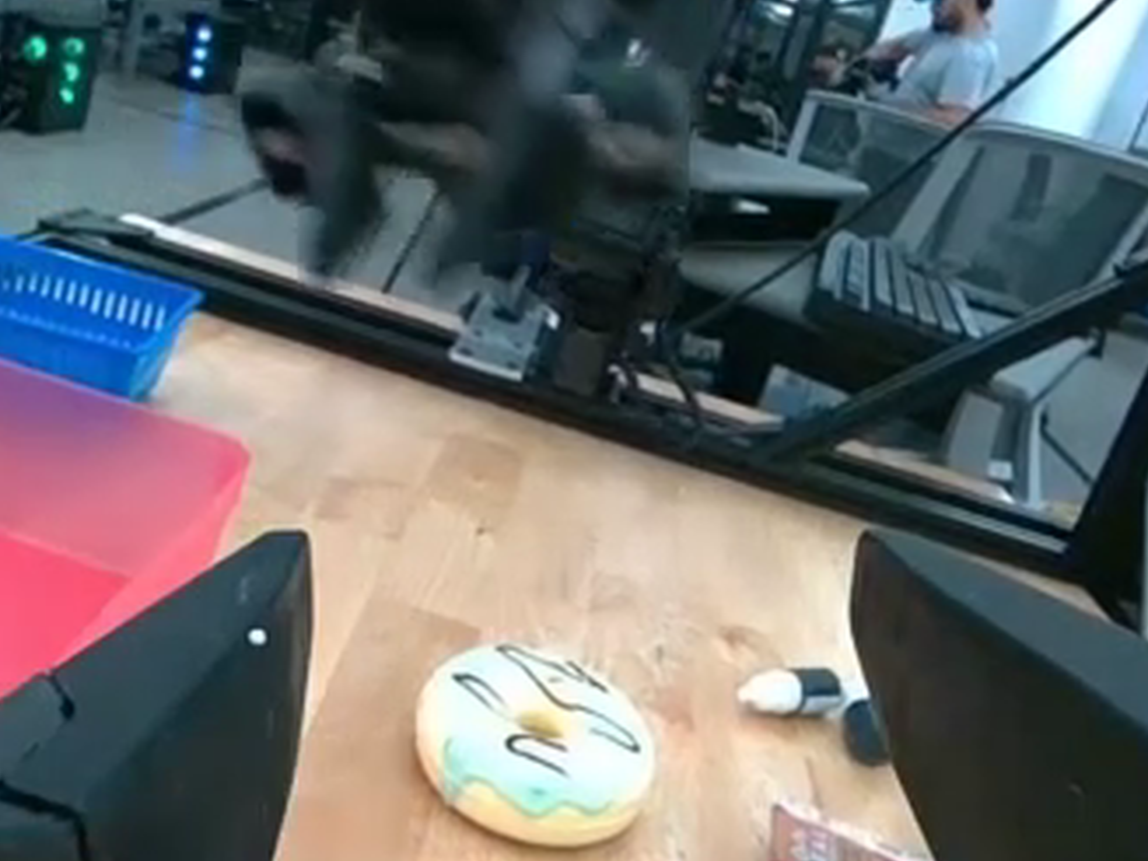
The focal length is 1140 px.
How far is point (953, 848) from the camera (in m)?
0.091
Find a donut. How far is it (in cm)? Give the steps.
Location: (530, 729)
Edge pixels: (417, 708), (649, 786)
Apparent span = √((649 − 417)² + (786 − 708)²) = 245 px
Real span ≈ 8.1 cm
Depth = focal length × real span ÷ apparent span = 1140 × 8.1 ÷ 245 = 37.7 cm
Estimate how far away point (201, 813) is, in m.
0.077
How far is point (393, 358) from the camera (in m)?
0.752
